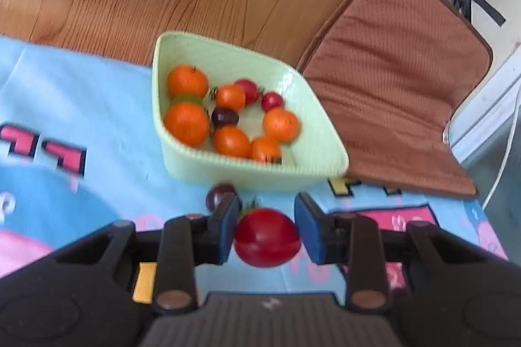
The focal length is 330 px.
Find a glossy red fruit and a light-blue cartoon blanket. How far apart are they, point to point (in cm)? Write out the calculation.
Glossy red fruit: pixel (267, 242), depth: about 13.5 cm
Light-blue cartoon blanket: pixel (55, 94), depth: about 23.9 cm
Offset across the image: about 20.0 cm
Depth offset = 23.9 - 13.5 = 10.4 cm
Distance = sqrt(offset across the image^2 + depth offset^2) = sqrt(20.0^2 + 10.4^2) = 22.5 cm
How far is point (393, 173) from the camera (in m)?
0.389
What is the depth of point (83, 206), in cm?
19.2
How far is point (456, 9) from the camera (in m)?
0.411
